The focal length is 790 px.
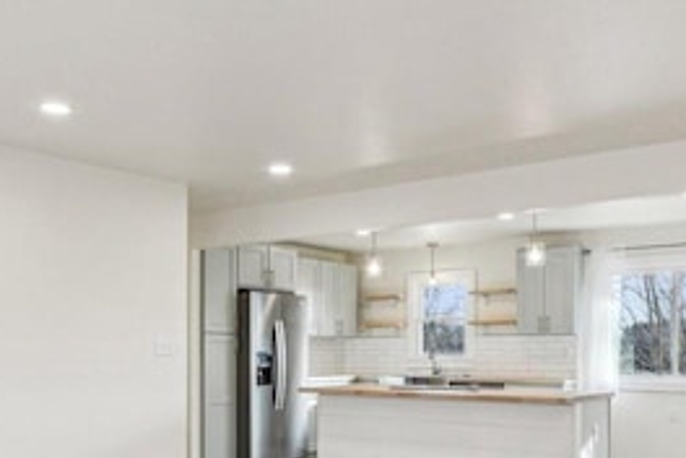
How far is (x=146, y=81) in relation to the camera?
3.79 meters

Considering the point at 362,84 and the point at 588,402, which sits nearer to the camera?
the point at 362,84

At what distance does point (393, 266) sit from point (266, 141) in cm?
514

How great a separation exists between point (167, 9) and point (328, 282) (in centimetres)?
642

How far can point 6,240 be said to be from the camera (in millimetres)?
4753

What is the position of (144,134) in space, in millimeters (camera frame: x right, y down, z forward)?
(-1182, -539, 4660)

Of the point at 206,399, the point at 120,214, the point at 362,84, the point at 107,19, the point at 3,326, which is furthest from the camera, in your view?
the point at 206,399

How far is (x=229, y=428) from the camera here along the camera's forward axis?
734 centimetres

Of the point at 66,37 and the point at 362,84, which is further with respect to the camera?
the point at 362,84

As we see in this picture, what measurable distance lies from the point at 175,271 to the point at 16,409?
1.65 m

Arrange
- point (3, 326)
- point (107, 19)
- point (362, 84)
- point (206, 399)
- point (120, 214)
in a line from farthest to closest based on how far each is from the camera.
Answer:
point (206, 399) > point (120, 214) > point (3, 326) > point (362, 84) > point (107, 19)

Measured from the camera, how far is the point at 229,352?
746cm

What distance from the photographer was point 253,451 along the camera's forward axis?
745 centimetres

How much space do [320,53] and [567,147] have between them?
2200mm

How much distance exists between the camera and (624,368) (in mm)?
8404

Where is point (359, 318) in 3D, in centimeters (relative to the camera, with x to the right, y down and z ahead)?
(18, 115, 982)

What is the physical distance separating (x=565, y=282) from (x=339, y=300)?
8.54ft

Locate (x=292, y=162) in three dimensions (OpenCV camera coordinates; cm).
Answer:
(-36, -42, 539)

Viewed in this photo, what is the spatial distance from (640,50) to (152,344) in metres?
3.72

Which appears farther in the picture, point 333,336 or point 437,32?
point 333,336

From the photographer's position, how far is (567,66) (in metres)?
3.73

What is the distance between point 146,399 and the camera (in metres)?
5.53

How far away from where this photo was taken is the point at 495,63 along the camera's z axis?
3.69 m
